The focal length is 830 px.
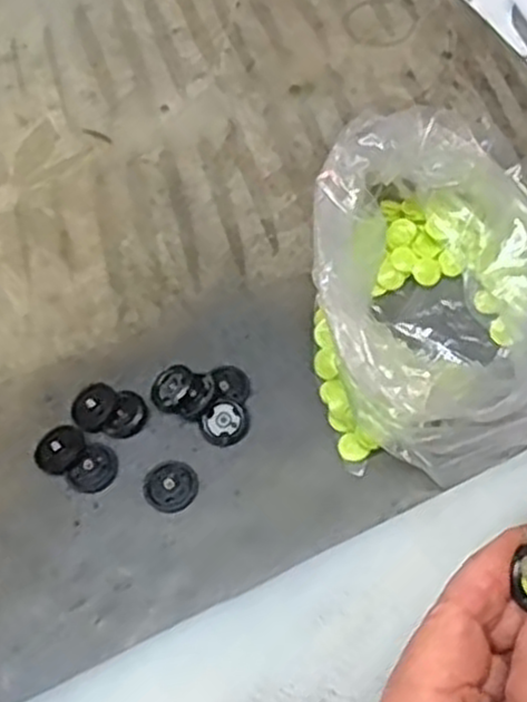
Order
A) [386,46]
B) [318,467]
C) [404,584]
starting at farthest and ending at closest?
[386,46] → [318,467] → [404,584]

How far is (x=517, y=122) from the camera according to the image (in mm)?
405

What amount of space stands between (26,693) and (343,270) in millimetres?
191

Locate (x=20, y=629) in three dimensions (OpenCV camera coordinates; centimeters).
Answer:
(-8.8, 10.1, 31.6)

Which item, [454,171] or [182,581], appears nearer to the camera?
[182,581]

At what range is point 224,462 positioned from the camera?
33.7 centimetres

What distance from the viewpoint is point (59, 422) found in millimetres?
352

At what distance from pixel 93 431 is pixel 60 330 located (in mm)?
55

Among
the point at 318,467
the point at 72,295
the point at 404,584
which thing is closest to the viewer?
the point at 404,584

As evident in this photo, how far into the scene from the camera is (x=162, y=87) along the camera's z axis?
0.439m

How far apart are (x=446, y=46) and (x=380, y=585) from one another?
0.947 ft

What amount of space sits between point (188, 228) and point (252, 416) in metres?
0.103

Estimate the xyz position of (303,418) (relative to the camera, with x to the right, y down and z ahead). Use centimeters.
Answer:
(1.7, 2.8, 34.3)

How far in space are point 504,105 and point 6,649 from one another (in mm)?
333

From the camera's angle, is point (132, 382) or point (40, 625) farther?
point (132, 382)

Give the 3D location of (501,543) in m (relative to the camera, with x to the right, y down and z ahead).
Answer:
(0.074, 0.060, 0.252)

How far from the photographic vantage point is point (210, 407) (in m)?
0.344

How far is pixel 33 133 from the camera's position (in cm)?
43.2

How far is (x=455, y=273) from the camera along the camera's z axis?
363 millimetres

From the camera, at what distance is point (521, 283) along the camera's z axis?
0.348 metres

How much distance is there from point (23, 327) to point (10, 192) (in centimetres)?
7.7

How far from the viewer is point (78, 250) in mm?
396

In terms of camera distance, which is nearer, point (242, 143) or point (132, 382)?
point (132, 382)
